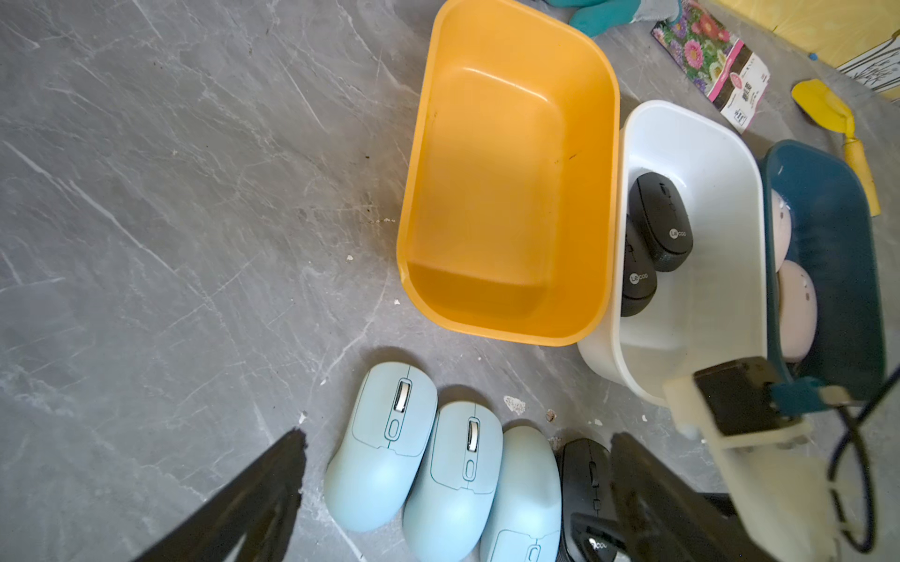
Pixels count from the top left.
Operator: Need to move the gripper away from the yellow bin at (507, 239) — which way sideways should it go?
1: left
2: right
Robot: 1: left
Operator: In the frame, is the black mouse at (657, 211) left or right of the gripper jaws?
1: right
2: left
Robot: 1: right
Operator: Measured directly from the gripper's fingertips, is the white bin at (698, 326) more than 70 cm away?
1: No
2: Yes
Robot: 1: No
